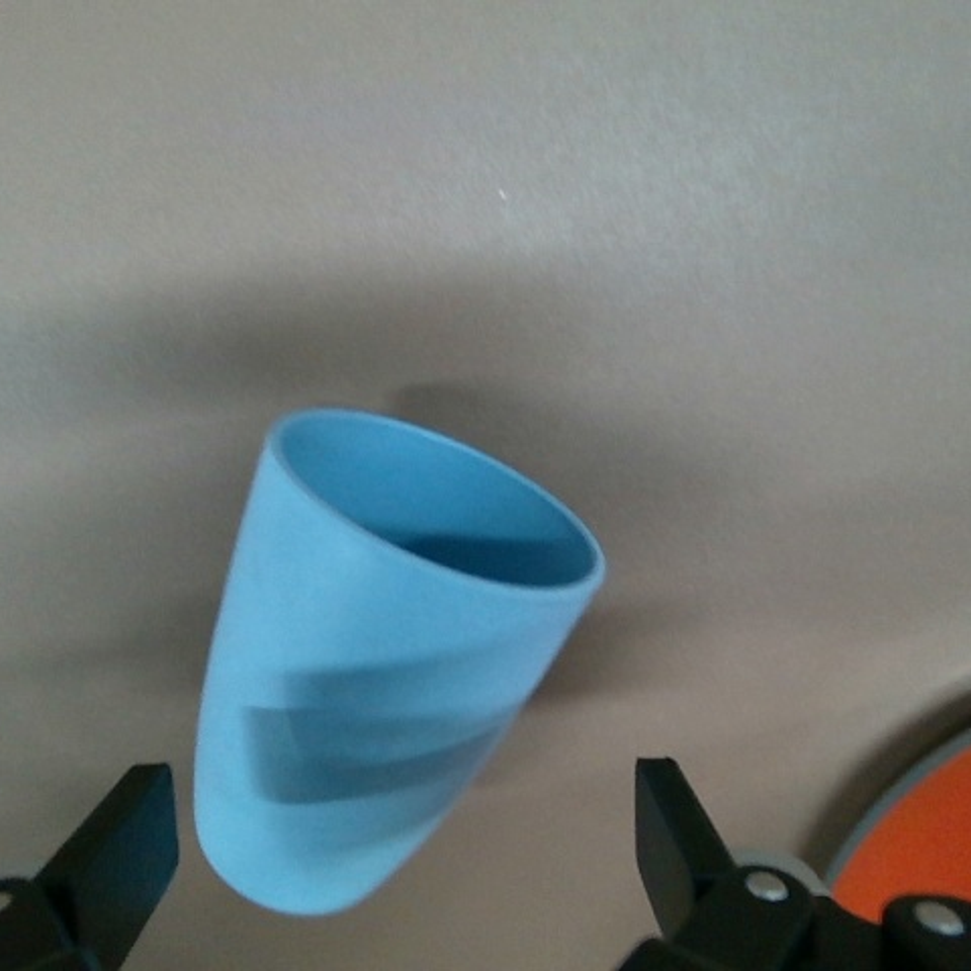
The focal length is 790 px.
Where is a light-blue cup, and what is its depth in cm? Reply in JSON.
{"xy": [409, 585], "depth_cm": 14.1}
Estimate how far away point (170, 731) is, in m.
0.23
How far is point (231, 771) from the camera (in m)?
0.17
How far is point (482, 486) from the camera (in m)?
0.20
